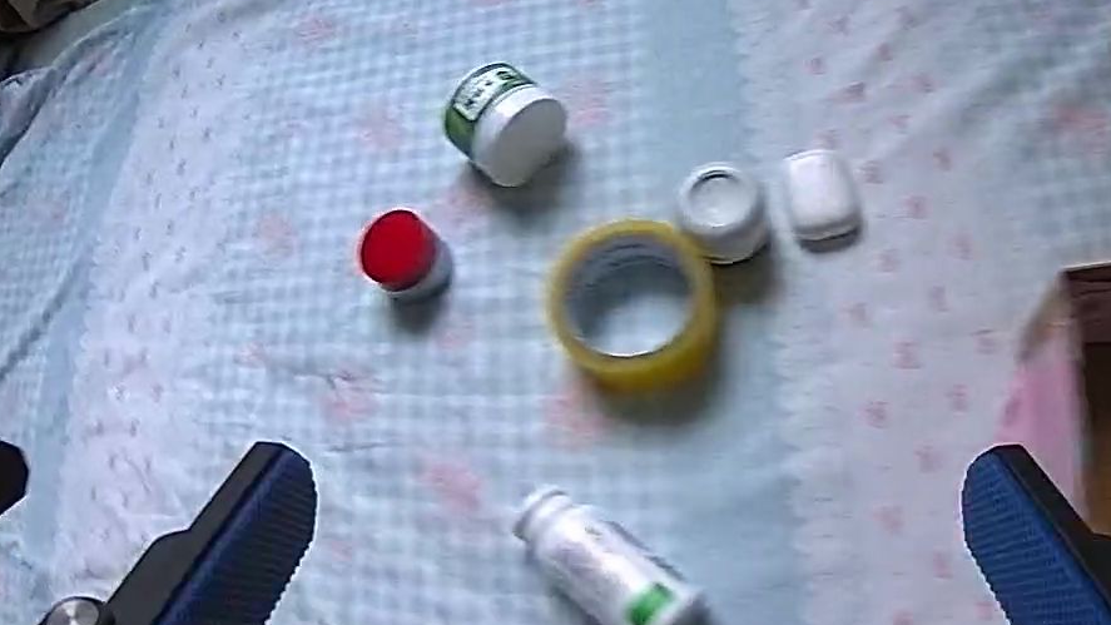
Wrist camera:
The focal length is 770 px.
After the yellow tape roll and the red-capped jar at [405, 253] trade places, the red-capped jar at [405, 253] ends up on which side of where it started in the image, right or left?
right
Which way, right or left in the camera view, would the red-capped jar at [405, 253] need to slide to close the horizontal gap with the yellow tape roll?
right
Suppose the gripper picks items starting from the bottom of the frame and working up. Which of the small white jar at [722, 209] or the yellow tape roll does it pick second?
the small white jar
